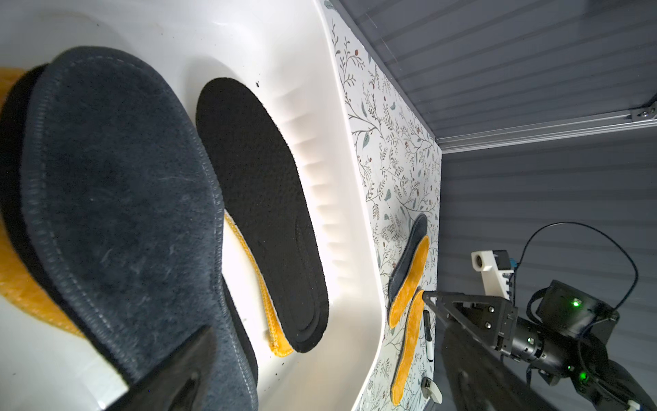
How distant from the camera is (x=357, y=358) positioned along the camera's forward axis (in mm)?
252

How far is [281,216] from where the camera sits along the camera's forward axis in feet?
0.675

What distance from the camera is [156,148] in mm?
131

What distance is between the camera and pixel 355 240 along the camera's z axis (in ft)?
0.813

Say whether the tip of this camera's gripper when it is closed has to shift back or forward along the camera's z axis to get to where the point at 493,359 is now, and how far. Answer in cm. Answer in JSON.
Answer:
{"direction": "back", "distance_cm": 2.2}

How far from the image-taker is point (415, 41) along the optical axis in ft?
1.342

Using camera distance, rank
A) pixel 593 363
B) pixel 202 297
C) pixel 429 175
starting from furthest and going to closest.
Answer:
pixel 429 175
pixel 593 363
pixel 202 297

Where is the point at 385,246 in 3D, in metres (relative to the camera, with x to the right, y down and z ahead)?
(0.109, 0.072, 0.433)

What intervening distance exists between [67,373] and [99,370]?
0.013 m

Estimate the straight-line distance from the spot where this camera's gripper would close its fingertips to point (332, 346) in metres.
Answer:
0.199

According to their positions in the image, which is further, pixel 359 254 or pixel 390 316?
pixel 390 316

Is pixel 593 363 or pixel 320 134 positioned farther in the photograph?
pixel 593 363

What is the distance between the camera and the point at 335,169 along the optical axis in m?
0.226

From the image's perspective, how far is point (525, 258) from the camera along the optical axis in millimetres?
616

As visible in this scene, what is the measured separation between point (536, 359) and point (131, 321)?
0.466 m

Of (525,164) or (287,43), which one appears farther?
(525,164)

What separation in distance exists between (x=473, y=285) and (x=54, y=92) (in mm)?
839

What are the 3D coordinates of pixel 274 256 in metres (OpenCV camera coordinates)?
(-0.046, 0.042, 0.200)

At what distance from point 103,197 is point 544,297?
52.0 centimetres

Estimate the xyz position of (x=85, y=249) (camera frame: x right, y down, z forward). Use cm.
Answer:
(-11.5, 2.0, 10.9)

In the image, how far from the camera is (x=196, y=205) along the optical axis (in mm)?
144

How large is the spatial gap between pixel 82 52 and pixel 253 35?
11.9cm

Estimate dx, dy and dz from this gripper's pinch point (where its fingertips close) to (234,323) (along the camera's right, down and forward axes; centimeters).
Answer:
(-6.6, 2.8, 6.9)

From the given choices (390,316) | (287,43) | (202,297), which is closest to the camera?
(202,297)

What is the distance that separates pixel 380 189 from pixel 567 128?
1.884 ft

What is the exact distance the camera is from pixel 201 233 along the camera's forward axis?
0.477 feet

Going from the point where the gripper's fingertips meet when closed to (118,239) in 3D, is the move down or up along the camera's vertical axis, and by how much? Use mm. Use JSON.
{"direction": "up", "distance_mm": 34}
